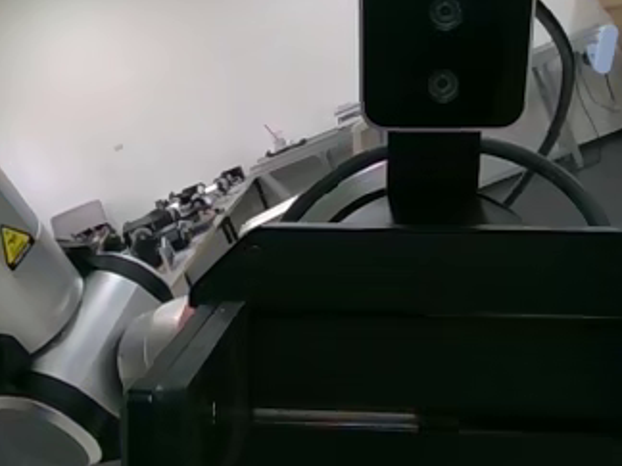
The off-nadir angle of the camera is 77°.
